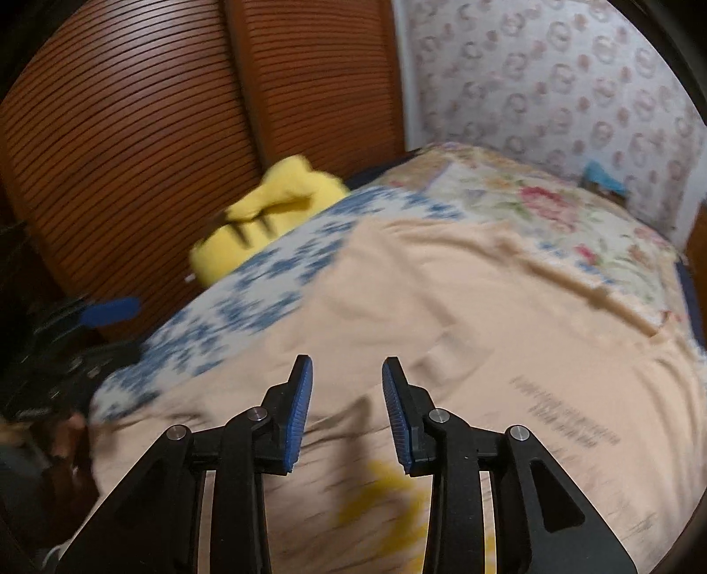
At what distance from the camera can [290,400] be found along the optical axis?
9.0 cm

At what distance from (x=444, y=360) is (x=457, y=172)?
3.308 feet

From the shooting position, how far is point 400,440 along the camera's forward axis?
76 millimetres

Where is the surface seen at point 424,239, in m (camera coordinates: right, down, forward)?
(0.077, -0.053, 0.256)

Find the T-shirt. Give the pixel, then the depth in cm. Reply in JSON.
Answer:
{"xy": [464, 308], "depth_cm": 20.1}

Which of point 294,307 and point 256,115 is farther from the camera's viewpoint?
point 256,115

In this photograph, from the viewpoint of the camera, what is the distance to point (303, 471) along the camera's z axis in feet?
0.441

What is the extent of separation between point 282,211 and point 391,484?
0.524 meters

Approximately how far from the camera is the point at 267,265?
0.897 ft

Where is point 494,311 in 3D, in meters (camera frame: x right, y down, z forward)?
(0.118, 0.015, 0.194)

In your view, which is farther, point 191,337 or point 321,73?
point 321,73

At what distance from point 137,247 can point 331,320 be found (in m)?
0.622

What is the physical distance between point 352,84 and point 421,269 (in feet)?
2.937

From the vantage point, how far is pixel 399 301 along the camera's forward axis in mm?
212

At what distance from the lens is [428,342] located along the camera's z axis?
0.186 metres

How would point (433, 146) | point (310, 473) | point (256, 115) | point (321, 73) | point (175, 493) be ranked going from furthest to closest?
point (433, 146) > point (321, 73) > point (256, 115) > point (310, 473) > point (175, 493)

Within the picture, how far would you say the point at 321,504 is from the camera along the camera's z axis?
11.9cm

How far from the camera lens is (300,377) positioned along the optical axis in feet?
0.347
